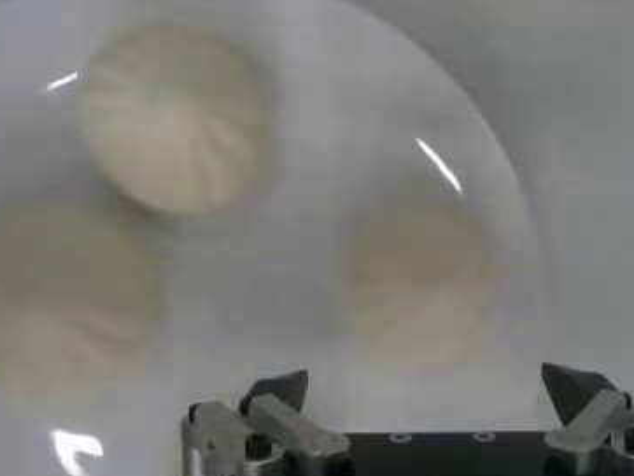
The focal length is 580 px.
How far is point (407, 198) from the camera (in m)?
0.304
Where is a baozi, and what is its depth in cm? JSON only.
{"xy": [415, 282], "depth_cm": 30.6}
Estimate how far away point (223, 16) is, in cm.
26.4
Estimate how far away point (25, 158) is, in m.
0.243
